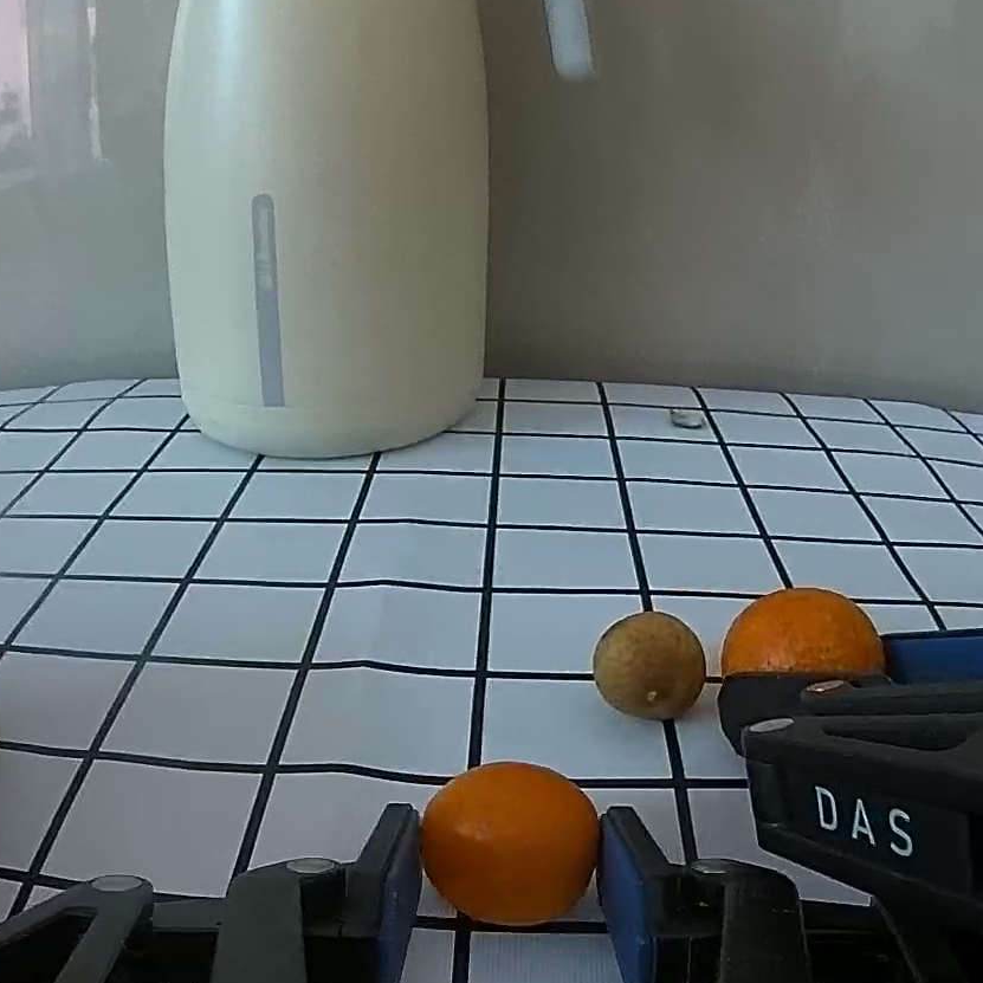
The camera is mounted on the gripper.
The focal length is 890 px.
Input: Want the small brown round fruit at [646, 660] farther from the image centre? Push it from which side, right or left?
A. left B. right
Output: A. left
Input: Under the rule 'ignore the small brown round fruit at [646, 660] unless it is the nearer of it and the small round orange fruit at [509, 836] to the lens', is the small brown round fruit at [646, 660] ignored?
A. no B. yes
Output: B. yes
